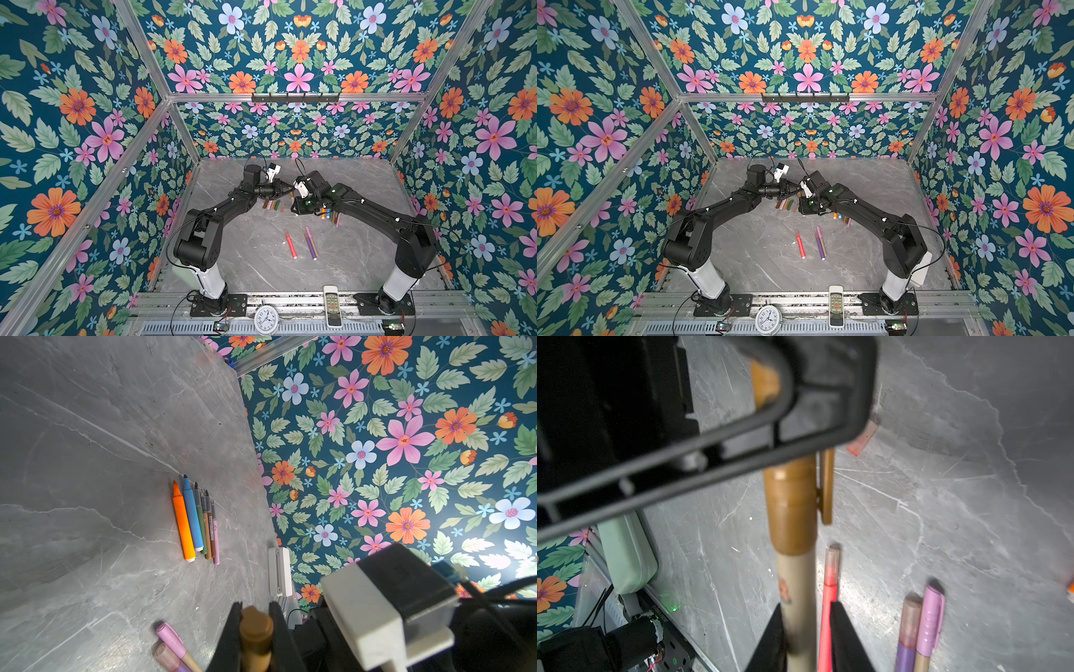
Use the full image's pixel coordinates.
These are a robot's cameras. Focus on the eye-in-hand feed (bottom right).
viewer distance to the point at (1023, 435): 16.8 centimeters
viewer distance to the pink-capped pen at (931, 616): 19.7 centimeters
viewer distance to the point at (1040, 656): 17.5 centimeters
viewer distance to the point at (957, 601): 19.8 centimeters
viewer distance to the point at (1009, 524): 17.7 centimeters
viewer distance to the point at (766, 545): 29.2 centimeters
